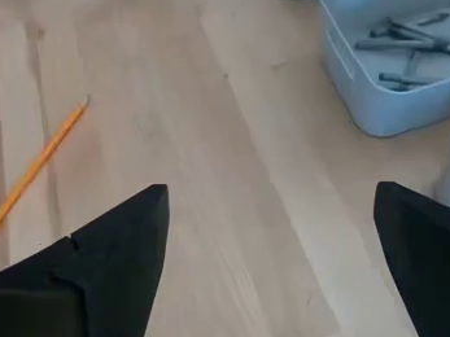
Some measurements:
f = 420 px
1. How far is the pencil at (11, 201) in front of your fingers, counting only the direction they point?
A) 235 mm
B) 409 mm
A)
2. Report the pencil at (11, 201)'s offset above or below the gripper's aim line in the gripper frame.
A) 140 mm up
B) 140 mm down
B)
3. Does the pencil at (11, 201) lie left or right of the jaws?
A) right
B) left
B)
